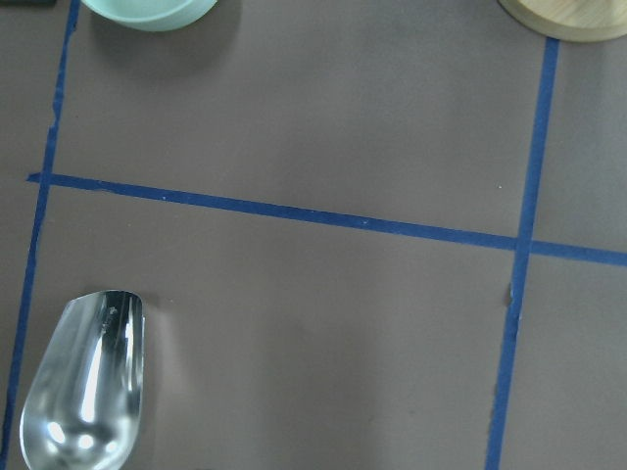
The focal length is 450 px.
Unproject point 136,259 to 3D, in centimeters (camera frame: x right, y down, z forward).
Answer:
(-15.1, 2.2, 38.4)

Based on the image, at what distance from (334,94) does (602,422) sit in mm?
317

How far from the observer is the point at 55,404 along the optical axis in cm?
35.4

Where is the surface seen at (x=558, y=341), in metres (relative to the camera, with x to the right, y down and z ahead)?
(0.180, 0.079, 0.333)

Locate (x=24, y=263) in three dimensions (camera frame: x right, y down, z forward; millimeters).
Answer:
(-257, 27, 399)

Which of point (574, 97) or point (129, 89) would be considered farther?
point (129, 89)

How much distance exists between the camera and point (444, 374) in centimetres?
34.4

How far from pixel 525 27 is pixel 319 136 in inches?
6.92

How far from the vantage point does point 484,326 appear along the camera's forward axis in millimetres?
341

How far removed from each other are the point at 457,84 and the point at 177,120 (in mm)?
228

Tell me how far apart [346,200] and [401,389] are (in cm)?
15.2

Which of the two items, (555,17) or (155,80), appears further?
(155,80)

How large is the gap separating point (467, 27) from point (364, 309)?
0.763ft

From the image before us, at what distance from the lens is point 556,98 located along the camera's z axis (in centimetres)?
33.8

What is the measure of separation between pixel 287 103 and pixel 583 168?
23.1 centimetres

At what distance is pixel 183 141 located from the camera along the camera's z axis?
380mm

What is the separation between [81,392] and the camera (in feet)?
1.165

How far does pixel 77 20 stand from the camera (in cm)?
39.8

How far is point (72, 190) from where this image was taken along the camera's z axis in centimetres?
39.4

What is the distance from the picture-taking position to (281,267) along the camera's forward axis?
1.198 ft
